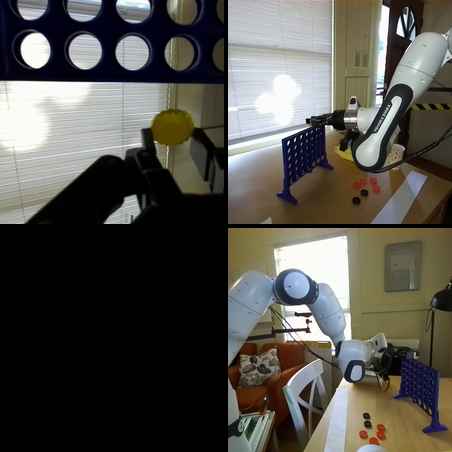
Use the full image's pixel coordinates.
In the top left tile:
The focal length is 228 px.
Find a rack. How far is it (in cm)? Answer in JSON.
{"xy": [105, 76], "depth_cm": 16.6}
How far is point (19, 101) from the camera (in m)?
0.602
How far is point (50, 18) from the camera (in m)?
0.155
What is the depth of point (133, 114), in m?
0.754
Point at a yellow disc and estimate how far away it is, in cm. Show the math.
Position in the image: (172, 126)
Edges: (167, 109), (177, 144)
Size in the image = sqrt((177 - 167)**2 + (144 - 109)**2) = 36 px
Actual size ~ 2.8 cm
Depth = focal length * actual size / size in the image = 228 * 2.8 / 36 = 17.7 cm
